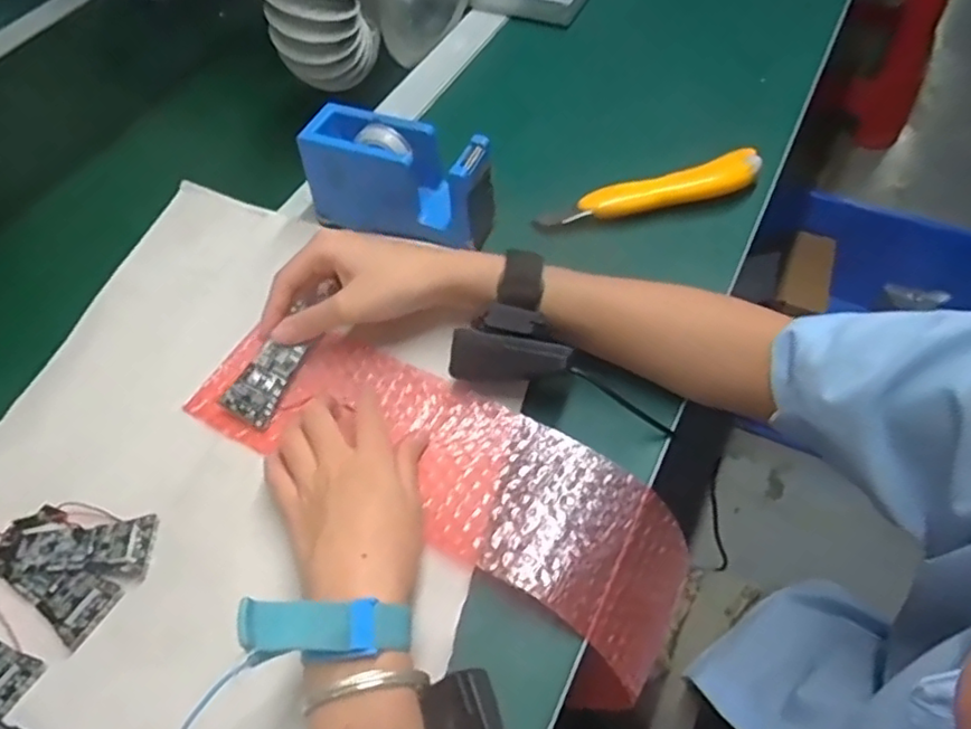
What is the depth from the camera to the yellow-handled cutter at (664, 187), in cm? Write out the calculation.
Edge pixels: (537, 227), (761, 164)
Physical size across the view ≈ 17.4 cm
Apparent size = √((761 - 537)² + (227 - 164)²) = 233 px
Focal length ≈ 680 px
Depth = focal length · physical size / apparent size = 680 · 17.4 / 233 = 50.8 cm
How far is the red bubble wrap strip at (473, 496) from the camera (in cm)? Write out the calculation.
Edge pixels: (249, 333), (665, 644)
Physical size across the view ≈ 31.2 cm
Apparent size = √((665 - 249)² + (644 - 333)²) = 519 px
Depth = focal length · physical size / apparent size = 680 · 31.2 / 519 = 40.9 cm
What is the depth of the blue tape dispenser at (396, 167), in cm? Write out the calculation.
Edge pixels: (301, 160), (492, 192)
Physical size across the view ≈ 14.0 cm
Apparent size = √((492 - 301)² + (192 - 160)²) = 194 px
Depth = focal length · physical size / apparent size = 680 · 14.0 / 194 = 49.1 cm
